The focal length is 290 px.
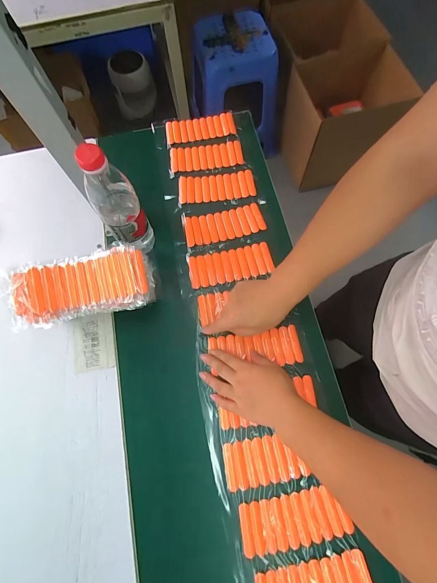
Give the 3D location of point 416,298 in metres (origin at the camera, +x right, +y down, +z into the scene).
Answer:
(0.193, 0.007, 0.276)

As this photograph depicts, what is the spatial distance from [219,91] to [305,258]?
44.77 inches

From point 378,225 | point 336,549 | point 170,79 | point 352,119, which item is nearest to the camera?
point 378,225

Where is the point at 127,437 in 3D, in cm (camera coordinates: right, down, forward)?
(-14.3, 22.9, 45.1)

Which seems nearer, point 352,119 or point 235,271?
point 235,271

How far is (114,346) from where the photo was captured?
1.614 feet

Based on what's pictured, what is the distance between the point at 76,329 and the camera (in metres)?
0.503

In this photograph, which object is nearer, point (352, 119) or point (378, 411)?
point (378, 411)

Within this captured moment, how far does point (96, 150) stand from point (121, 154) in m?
0.300

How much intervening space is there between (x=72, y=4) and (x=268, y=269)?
1.573 meters

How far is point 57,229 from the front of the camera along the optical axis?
67.0cm

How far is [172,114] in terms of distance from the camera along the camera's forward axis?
1.846 meters

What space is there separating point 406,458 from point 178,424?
333mm

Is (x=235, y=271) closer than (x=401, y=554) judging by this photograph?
No

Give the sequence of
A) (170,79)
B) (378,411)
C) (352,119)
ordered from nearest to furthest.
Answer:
(378,411), (352,119), (170,79)

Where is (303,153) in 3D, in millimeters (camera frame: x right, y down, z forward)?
(429, -698, 1426)

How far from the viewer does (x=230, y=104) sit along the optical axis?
48.60 inches

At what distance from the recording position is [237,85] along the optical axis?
1.154 m

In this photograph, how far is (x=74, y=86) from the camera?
50.56 inches

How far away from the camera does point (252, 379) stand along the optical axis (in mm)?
399

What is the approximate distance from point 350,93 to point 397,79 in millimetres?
207

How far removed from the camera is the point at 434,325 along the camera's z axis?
0.807 feet

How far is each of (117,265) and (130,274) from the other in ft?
0.082
